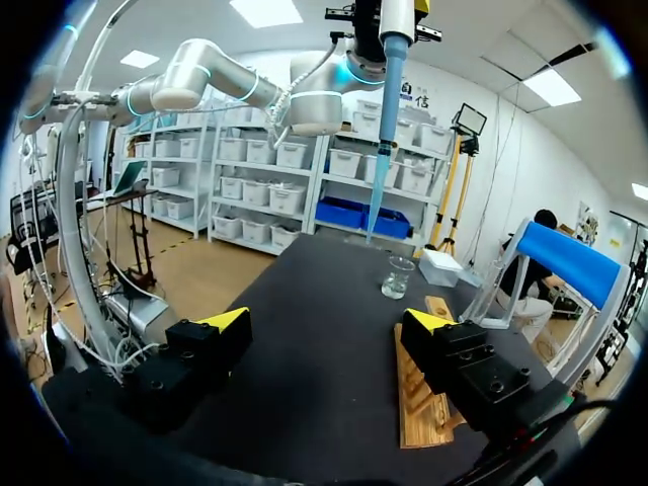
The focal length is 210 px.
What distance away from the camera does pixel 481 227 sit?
2.135 metres

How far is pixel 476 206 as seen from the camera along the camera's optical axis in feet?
6.976

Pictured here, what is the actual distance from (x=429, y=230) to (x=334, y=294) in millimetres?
2109

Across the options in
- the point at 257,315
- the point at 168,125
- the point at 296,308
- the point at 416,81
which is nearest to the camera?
the point at 257,315

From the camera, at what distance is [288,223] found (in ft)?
7.656

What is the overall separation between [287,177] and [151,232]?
1.993 metres

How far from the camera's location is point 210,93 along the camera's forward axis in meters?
1.802

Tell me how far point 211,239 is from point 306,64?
2.435 m

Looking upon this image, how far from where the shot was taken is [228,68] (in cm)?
38.7

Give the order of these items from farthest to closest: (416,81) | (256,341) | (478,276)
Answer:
(416,81) → (478,276) → (256,341)

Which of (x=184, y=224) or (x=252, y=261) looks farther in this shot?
(x=184, y=224)

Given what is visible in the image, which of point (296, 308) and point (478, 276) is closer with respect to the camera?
point (296, 308)

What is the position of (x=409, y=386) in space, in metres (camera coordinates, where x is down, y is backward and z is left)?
(0.202, -0.221, -0.110)

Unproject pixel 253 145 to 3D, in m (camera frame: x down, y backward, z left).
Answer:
(-0.911, -1.906, 0.743)

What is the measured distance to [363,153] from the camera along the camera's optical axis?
2.135 metres

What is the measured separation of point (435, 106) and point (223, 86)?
2398mm

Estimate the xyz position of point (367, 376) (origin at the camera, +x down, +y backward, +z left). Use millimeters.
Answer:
(198, -254, -55)

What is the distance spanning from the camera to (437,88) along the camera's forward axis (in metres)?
1.834

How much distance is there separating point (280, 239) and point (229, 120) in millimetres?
1408

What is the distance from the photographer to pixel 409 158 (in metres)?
1.988

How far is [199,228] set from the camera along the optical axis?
2.308m

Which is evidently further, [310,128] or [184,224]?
[184,224]

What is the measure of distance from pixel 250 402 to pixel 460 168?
2650mm
